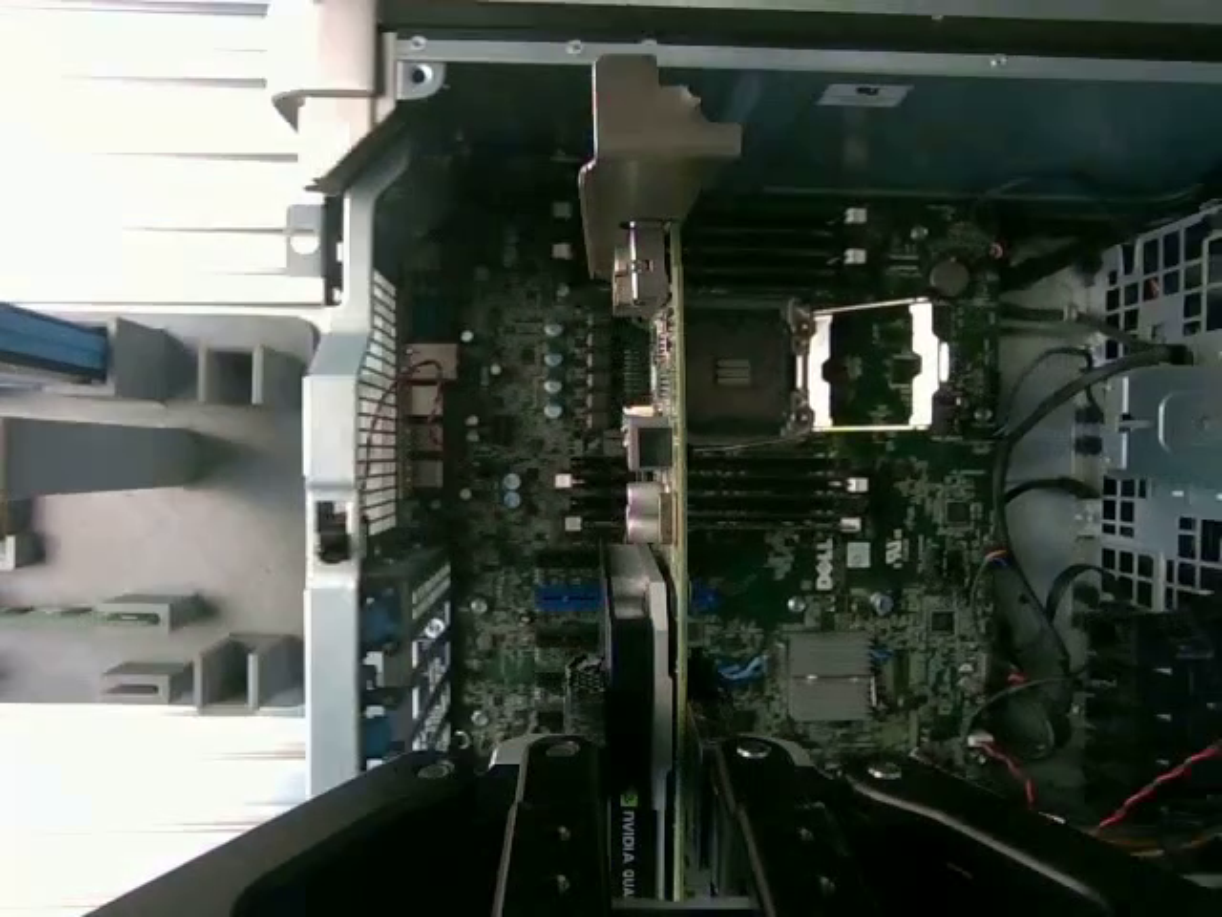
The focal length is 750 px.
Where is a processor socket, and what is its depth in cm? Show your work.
Position in the image: (741, 371)
Edge pixels: (739, 312), (739, 436)
Size in the image = 436 - 312 = 124 px
Physical size ≈ 6.4 cm
Depth = focal length × physical size / size in the image = 750 × 6.4 / 124 = 38.7 cm
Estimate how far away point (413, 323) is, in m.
0.371
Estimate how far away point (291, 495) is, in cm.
39.8
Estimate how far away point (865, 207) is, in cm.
38.8
